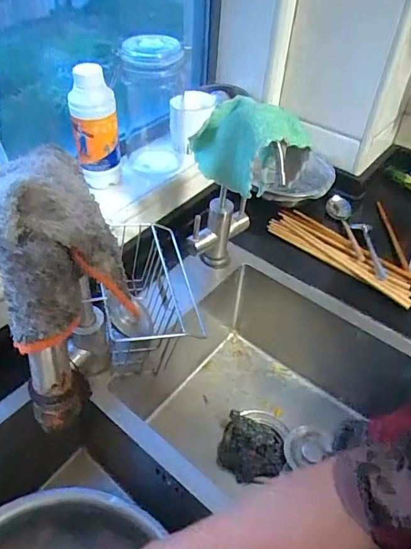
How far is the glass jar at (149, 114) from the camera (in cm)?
73.8
